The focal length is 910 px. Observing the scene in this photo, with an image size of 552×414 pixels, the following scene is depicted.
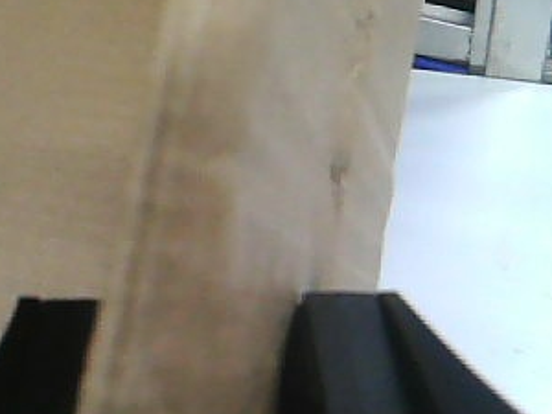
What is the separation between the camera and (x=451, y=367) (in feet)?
0.312

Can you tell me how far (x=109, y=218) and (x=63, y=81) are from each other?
0.055 metres

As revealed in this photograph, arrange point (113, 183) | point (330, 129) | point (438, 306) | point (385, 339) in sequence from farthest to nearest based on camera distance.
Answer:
point (438, 306) → point (113, 183) → point (330, 129) → point (385, 339)

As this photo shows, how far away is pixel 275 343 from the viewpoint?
0.102 metres

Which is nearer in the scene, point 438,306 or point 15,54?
point 15,54

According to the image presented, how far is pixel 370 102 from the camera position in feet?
0.555

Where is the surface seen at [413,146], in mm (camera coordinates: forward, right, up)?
(771, 113, 51)

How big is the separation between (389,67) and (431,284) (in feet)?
1.615

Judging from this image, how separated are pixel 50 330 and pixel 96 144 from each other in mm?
239

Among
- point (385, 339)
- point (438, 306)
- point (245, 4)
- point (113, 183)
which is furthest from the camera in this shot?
point (438, 306)

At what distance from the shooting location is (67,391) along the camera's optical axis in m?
0.090

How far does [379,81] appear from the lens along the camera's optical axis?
0.178 m

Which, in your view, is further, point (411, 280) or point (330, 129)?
point (411, 280)

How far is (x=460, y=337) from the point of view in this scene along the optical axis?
2.056 feet

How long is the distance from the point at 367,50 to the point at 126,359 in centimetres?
9.6

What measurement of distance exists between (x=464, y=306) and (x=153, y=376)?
59.2 centimetres

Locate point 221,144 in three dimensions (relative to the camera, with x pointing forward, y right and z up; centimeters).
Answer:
(7.9, -0.5, 0.5)

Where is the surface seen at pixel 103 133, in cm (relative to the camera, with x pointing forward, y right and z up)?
(33.1, -6.3, 2.7)

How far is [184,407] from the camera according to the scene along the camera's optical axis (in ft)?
0.258

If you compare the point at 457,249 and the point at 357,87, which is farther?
the point at 457,249

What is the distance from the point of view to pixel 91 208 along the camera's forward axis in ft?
1.077

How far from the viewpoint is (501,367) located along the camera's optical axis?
1.993 ft

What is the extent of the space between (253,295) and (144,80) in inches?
9.81
